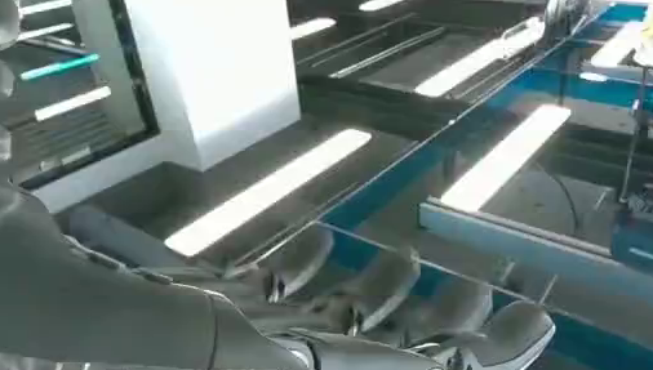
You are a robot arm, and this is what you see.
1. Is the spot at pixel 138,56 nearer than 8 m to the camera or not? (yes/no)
Yes
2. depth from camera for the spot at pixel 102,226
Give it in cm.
About 326.9 cm from the camera.
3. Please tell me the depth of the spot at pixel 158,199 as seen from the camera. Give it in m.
I'd estimate 3.420 m.
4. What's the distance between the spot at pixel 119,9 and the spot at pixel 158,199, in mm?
My estimate is 1177 mm.
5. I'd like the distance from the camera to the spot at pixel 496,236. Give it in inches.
Approximately 93.6 in.
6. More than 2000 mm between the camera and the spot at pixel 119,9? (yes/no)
Yes
